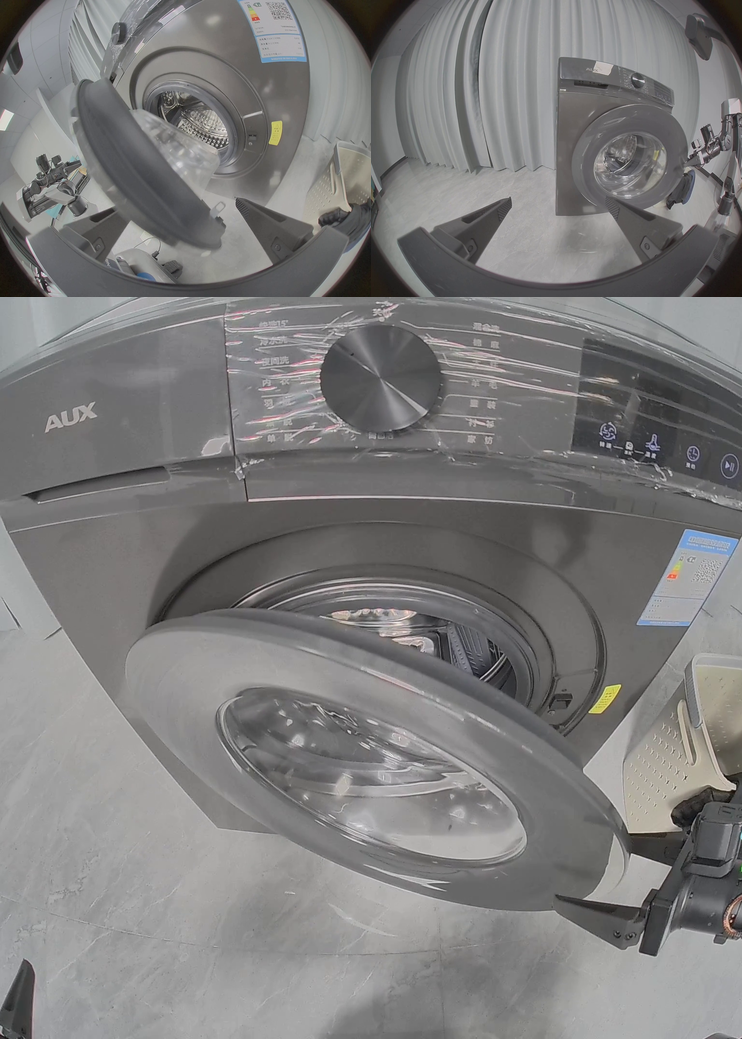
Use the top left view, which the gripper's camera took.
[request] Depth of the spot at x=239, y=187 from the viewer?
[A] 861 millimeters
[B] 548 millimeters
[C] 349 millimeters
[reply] C
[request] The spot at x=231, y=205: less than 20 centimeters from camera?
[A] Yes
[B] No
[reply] B
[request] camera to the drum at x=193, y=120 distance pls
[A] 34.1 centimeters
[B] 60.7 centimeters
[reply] B
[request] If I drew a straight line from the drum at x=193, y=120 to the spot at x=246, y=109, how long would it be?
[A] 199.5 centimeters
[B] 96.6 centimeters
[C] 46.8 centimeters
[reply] C
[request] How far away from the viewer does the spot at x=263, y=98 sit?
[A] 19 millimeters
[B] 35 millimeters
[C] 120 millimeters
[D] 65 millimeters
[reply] C
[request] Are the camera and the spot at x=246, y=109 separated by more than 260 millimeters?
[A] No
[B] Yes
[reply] A
